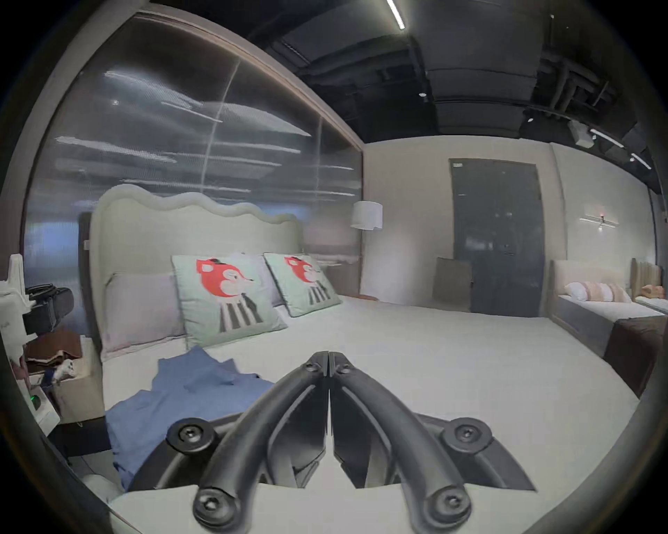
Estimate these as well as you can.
Find the distance between the spot at 196,405 and the camera. Give it in metres.
About 0.29 metres.
What's the depth to the spot at 232,205 in metres?
About 1.14 metres.
I'd like to know the distance between the spot at 392,376 and the spot at 196,405. Give it in metres.
About 0.49 metres.
In this image, which is closer: the spot at 258,200 or the spot at 432,190?
The spot at 258,200.
Based on this photo, what's the distance between the spot at 232,205 and the spot at 258,200 in metres?
About 0.25 metres.
If you stretched a string from the spot at 432,190 straight to the spot at 374,252, how long would it be in metres?
About 1.27 metres.
